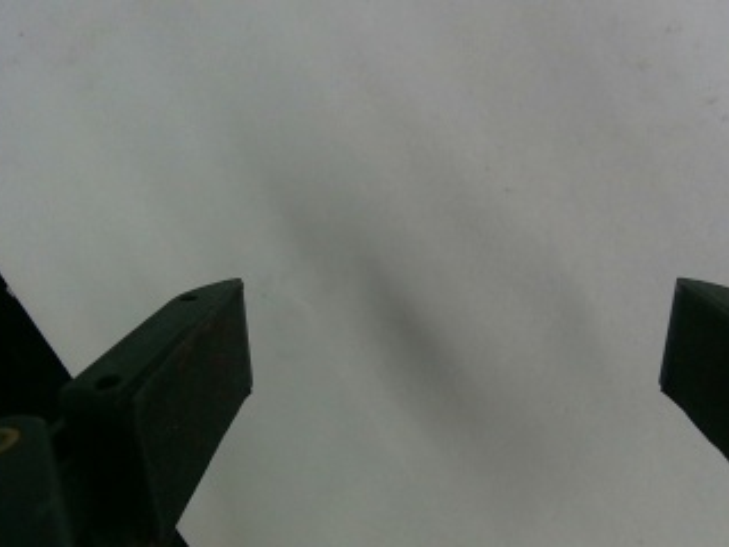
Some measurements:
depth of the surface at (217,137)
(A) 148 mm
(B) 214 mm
A
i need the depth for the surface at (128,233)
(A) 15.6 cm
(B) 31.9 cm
A
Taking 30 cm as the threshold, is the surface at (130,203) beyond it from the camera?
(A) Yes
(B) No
B
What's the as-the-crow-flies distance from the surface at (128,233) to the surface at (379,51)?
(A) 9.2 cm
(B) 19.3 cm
A
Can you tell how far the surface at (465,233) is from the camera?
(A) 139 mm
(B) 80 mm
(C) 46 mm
A
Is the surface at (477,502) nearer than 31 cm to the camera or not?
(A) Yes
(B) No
A
